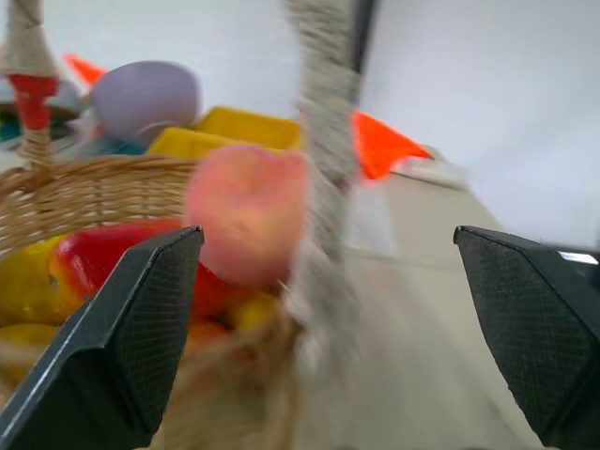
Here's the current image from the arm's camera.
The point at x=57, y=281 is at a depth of 197 mm.
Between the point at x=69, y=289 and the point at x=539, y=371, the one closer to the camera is the point at x=539, y=371.
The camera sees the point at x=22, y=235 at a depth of 224 mm.
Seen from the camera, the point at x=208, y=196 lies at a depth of 159 mm.
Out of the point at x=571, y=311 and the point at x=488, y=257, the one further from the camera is the point at x=488, y=257.
